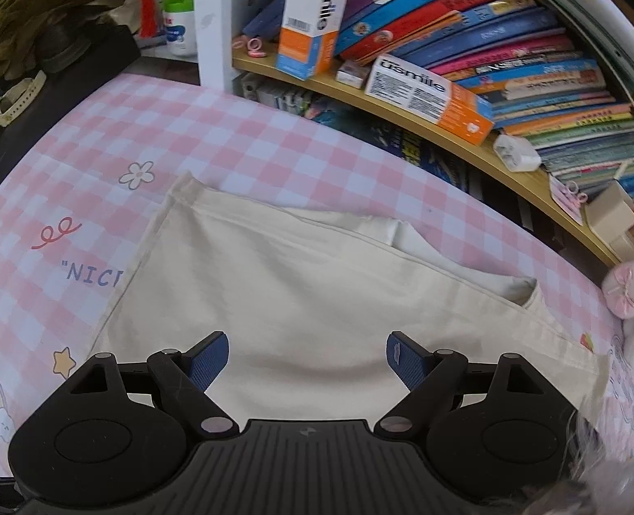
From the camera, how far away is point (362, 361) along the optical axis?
0.20 metres

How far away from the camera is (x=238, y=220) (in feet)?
0.78

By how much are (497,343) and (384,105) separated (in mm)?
262

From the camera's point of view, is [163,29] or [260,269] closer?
[260,269]

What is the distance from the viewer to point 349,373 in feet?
0.64

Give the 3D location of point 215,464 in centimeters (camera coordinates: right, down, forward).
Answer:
(-1.7, 3.5, 4.1)

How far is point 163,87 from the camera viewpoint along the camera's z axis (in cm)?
32.1

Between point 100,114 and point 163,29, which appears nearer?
point 100,114

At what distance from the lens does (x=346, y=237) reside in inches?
9.68

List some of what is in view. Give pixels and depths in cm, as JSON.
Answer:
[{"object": "pink-and-white checked tablecloth", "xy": [274, 142], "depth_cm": 29.1}, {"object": "cream cotton T-shirt", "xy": [316, 301], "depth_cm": 21.8}]

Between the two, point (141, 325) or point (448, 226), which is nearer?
point (141, 325)

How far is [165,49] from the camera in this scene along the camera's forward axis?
35.9 centimetres

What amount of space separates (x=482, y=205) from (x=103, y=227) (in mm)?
382

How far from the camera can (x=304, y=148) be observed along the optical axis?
11.56 inches

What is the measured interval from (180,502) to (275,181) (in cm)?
25.8

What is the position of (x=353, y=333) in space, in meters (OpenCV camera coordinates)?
(0.026, 0.053, 0.211)

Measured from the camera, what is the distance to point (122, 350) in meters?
0.17

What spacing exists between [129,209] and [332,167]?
0.633 ft
